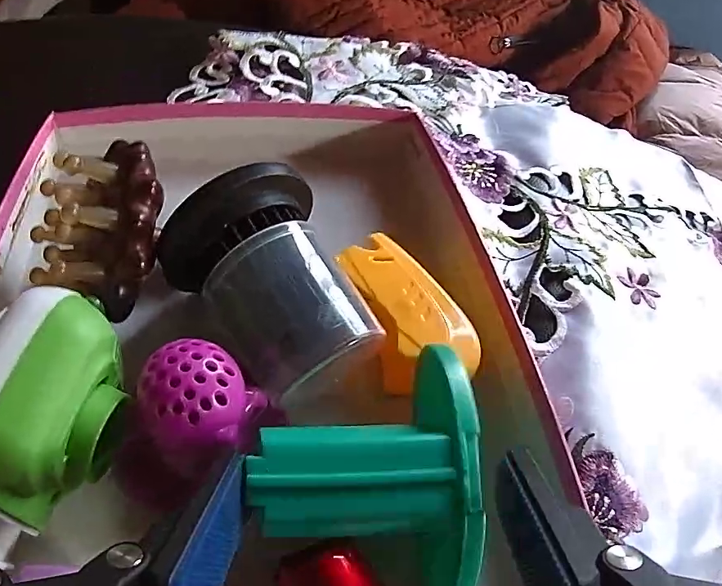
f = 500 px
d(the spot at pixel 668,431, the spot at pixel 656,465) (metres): 0.02
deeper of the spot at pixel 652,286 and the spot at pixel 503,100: spot at pixel 503,100
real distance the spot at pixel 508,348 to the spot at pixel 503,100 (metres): 0.26
